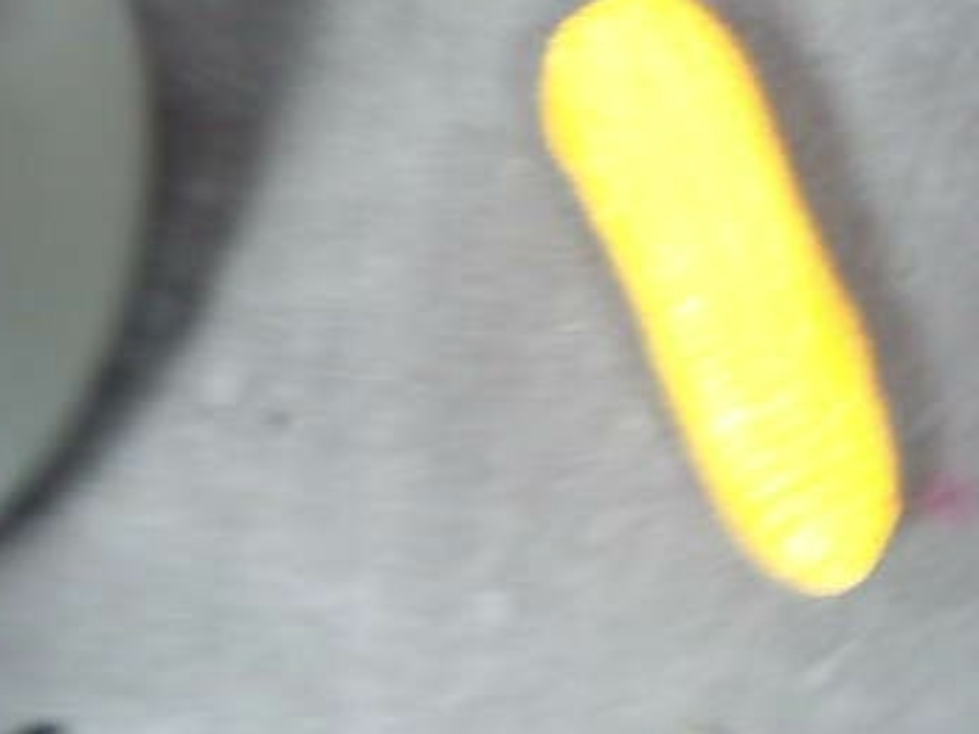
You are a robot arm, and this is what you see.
Q1. If someone blew on the yellow corn from the side facing the middle of the photo, which way would it drift in the image, left or right?
A1. Right

Q2. Would cropping away the right half of this picture keep the yellow corn in view?
A2. No

